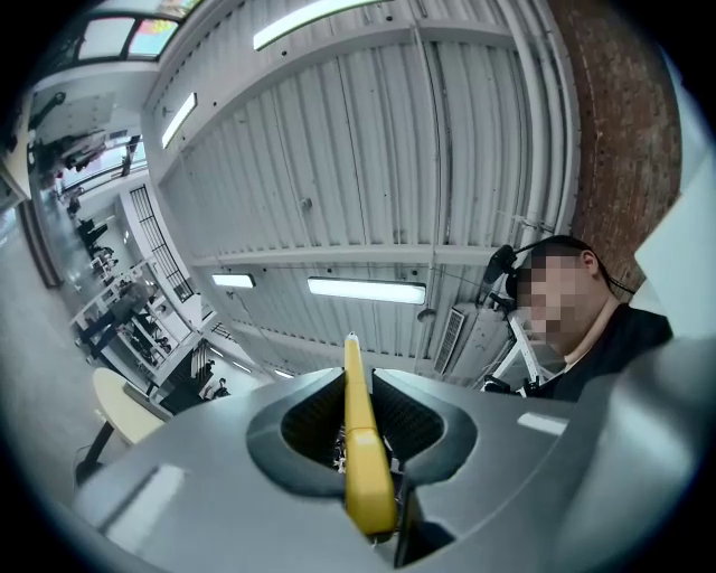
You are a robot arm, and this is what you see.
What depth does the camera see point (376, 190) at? Point (376, 190) sits about 1412 millimetres away.
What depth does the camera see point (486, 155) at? Point (486, 155) sits about 962 millimetres away.
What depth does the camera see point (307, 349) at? Point (307, 349) sits about 3174 millimetres away.
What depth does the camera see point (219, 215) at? Point (219, 215) sits about 2087 millimetres away.
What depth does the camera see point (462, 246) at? Point (462, 246) sits about 1436 millimetres away.
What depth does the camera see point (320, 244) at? Point (320, 244) sits about 1915 millimetres away.
